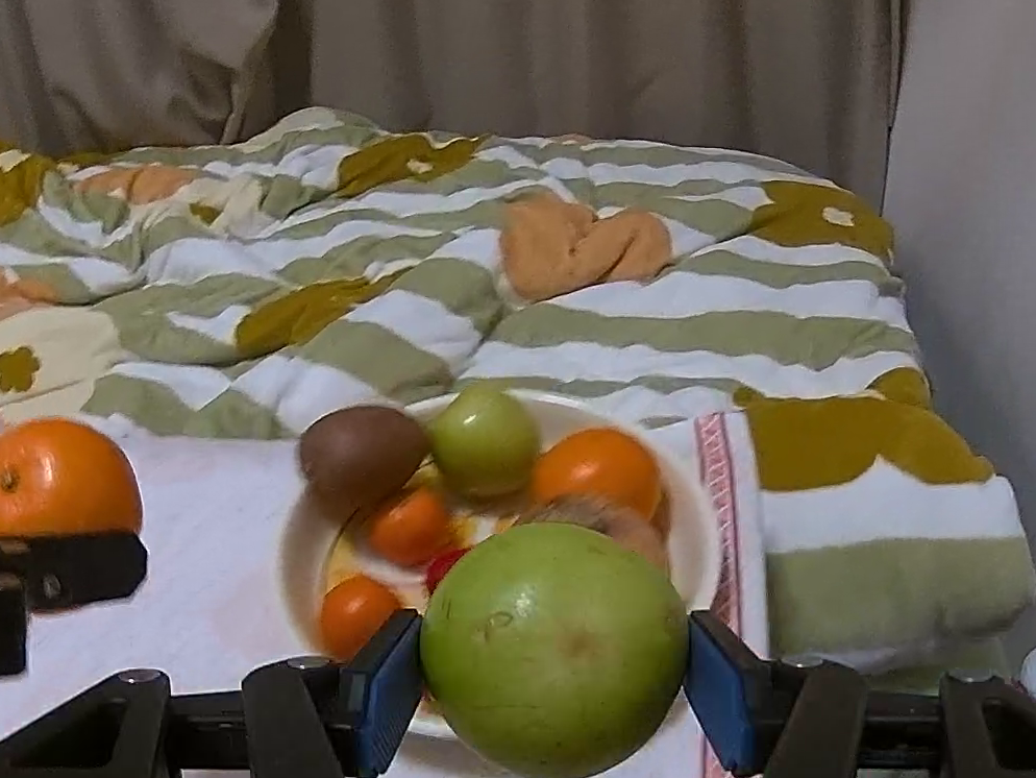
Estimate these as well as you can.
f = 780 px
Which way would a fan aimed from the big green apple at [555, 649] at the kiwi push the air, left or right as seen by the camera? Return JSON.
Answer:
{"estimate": "left"}
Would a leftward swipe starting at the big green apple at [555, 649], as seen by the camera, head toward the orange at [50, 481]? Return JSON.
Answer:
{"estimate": "yes"}
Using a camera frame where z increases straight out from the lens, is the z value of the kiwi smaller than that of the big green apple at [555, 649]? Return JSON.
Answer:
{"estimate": "no"}
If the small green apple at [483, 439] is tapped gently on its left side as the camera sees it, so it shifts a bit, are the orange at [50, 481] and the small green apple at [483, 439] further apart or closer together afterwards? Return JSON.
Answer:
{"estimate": "further apart"}
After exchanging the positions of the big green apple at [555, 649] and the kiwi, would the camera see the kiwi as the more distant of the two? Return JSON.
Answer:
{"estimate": "no"}
